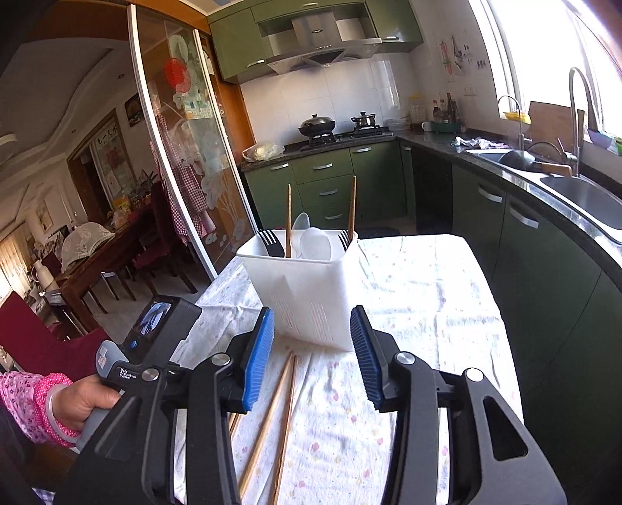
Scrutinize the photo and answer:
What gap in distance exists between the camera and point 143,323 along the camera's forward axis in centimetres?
20.2

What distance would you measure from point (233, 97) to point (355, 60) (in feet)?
3.97

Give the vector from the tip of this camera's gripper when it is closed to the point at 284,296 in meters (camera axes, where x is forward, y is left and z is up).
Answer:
(0.162, 0.031, -0.012)

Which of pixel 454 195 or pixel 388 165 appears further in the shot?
pixel 388 165

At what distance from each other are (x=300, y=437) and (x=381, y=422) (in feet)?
0.31

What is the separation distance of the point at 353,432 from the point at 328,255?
0.21 m

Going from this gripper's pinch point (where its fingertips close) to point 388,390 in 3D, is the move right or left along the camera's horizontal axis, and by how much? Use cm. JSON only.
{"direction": "right", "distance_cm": 2.5}

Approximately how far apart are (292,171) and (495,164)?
1480 millimetres

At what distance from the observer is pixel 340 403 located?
0.812 feet

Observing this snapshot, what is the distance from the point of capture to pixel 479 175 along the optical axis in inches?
25.34

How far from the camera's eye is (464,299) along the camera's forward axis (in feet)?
1.05

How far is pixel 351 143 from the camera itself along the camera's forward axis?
1650 millimetres

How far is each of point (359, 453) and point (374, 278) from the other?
30.4 cm

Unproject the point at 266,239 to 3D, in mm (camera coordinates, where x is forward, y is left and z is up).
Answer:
(328, 58, 24)

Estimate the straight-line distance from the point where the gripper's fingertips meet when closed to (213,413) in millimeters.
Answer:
82

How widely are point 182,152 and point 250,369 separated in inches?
55.39

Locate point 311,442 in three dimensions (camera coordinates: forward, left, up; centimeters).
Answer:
(20.9, -0.3, -20.8)

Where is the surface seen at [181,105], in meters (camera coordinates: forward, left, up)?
(1.087, 0.771, 0.918)

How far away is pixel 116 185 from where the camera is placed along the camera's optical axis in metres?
2.59

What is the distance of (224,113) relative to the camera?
1.63 m

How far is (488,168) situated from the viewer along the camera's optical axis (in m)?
0.58

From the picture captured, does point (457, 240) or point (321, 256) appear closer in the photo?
point (321, 256)

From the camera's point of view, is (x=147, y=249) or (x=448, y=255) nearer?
(x=448, y=255)

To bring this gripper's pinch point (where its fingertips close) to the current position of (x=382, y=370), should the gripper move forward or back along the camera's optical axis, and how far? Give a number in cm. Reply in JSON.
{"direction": "back", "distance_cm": 5.5}

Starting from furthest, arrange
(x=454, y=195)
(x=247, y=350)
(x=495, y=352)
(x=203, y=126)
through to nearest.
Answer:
(x=203, y=126)
(x=454, y=195)
(x=495, y=352)
(x=247, y=350)

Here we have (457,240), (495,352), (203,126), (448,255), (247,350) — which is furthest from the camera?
(203,126)

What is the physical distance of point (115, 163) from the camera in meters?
2.39
